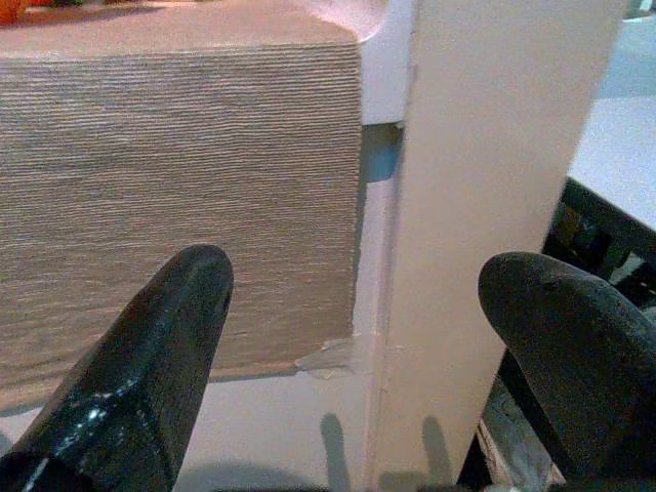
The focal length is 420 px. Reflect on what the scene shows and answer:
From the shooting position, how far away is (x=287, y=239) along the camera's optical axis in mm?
209

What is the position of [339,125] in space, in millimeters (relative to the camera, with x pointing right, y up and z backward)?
(5, 49, -176)

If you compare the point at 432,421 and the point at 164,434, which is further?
the point at 432,421

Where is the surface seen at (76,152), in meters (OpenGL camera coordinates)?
(-0.099, 0.035, -0.163)

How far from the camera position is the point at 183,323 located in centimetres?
7.3

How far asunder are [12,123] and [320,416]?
27.9cm

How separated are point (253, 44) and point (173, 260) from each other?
104 millimetres

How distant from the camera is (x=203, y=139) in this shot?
16.9cm

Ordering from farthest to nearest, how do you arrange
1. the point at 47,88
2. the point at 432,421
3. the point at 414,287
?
the point at 432,421, the point at 414,287, the point at 47,88

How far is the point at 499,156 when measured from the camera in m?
0.203

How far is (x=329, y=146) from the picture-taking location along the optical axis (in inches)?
7.12

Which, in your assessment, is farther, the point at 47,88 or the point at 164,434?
the point at 47,88

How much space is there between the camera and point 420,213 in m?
0.216

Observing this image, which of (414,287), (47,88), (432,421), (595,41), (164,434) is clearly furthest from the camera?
(432,421)

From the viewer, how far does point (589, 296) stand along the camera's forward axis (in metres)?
0.072

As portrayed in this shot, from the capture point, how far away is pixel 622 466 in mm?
64

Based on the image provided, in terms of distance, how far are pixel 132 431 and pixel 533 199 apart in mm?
222

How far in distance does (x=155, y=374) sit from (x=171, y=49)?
5.21 inches

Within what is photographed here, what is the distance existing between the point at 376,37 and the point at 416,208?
0.281 ft

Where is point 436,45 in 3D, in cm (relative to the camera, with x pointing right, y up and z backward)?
(4.5, 8.0, -16.8)

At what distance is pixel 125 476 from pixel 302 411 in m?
0.283

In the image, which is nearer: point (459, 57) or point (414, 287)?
point (459, 57)

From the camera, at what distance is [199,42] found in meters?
0.157
